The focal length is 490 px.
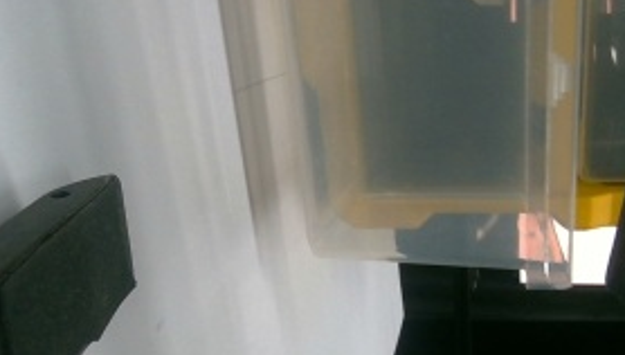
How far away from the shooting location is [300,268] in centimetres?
22.9

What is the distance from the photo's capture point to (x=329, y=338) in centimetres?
27.0

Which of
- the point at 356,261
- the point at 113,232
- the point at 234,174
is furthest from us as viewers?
the point at 356,261

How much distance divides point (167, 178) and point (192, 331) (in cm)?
4.6

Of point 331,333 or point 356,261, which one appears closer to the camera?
point 331,333

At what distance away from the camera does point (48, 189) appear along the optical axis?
9.6 centimetres

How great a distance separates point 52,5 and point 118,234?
0.168ft

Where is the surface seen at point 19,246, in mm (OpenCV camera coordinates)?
(-36, 9, 62)

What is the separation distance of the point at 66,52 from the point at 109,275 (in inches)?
2.00

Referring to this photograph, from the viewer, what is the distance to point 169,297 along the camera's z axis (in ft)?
0.438

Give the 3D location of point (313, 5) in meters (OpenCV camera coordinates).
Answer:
(0.001, -0.075, 0.212)

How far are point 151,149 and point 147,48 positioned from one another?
0.085ft

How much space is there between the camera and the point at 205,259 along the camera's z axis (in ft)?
0.495

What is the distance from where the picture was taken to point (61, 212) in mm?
70

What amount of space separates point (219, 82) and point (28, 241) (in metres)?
0.105

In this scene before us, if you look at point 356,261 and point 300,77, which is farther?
point 356,261

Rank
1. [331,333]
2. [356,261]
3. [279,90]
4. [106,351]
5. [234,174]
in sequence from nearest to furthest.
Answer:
[106,351] < [234,174] < [279,90] < [331,333] < [356,261]

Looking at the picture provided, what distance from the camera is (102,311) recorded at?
7.8cm

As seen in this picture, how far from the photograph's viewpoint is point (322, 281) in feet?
0.853

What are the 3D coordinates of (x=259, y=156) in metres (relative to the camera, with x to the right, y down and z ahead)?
(-0.020, -0.008, 0.188)

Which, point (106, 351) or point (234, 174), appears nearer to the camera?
point (106, 351)

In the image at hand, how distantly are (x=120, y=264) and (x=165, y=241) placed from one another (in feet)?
0.164

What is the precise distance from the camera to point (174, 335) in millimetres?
135
